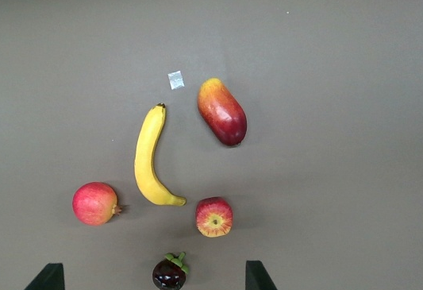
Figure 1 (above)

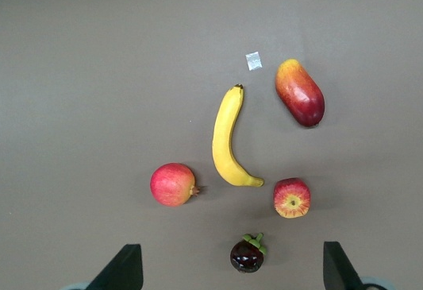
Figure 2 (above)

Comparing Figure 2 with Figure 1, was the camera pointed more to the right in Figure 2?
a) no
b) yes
a)
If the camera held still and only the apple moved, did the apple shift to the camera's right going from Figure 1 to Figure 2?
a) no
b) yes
b)
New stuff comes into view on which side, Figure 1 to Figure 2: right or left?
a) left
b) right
a)
